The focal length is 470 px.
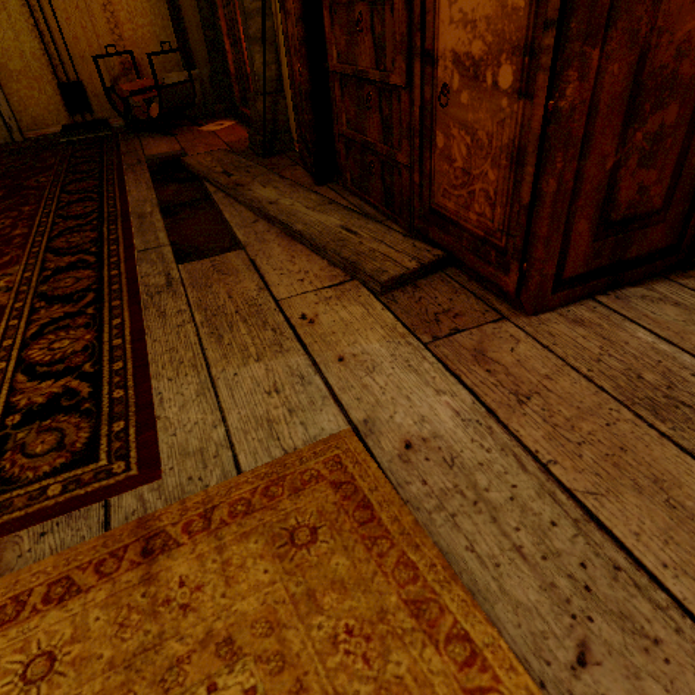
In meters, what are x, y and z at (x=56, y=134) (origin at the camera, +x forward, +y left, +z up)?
(3.61, 2.24, 1.64)

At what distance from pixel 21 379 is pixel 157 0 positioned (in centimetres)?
354

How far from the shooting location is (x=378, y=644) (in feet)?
1.98

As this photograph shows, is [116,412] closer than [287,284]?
Yes

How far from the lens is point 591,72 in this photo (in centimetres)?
88

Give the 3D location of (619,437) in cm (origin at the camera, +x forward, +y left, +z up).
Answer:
(86, -50, -16)

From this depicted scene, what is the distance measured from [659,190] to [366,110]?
1015 mm

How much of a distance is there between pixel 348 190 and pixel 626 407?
4.92ft

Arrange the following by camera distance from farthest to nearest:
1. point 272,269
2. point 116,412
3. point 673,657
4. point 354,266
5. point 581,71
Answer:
point 272,269 > point 354,266 > point 116,412 > point 581,71 > point 673,657

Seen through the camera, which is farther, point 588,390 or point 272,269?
point 272,269

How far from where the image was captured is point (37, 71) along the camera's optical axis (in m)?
3.37

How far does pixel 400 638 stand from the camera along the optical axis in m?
0.61

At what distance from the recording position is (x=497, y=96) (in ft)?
3.48

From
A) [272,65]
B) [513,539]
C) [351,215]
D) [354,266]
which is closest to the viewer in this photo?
[513,539]

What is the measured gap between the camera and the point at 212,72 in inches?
143

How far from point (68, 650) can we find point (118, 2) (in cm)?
415

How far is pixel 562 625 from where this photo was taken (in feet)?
2.03

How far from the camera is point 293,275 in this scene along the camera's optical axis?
4.80ft

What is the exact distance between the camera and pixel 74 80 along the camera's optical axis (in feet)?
11.4

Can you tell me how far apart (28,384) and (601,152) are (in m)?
1.39

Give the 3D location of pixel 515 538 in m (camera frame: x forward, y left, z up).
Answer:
(0.72, -0.26, -0.29)

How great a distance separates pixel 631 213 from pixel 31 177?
2.94 meters

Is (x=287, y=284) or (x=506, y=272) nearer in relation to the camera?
(x=506, y=272)
